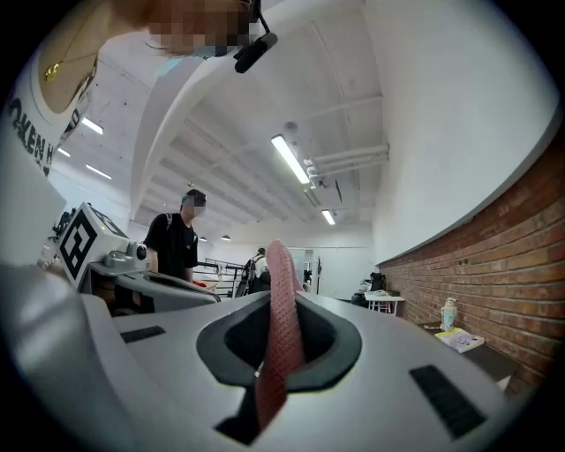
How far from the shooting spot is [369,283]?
12.722ft

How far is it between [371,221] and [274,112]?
17.937ft

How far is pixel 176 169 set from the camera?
310.8 centimetres

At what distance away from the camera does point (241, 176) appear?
3636 mm

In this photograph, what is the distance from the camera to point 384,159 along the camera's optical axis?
5.663 feet

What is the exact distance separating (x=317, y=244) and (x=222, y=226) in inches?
185.20

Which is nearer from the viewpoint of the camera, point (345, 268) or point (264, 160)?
point (264, 160)

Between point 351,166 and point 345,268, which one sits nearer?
point 351,166

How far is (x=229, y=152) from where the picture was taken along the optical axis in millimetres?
2659

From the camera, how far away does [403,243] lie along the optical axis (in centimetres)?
147.9

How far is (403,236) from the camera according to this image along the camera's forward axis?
1.516 metres

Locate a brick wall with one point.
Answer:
(503, 257)

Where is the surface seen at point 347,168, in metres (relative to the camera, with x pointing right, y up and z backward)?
(1.119, 0.988, -2.097)

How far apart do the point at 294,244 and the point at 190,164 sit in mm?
5377

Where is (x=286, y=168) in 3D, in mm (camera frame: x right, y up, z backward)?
(73, 1413, -3180)

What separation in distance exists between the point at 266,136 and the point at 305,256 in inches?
215.07

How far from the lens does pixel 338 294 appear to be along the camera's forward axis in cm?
495.5

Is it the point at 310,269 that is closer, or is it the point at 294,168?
the point at 294,168
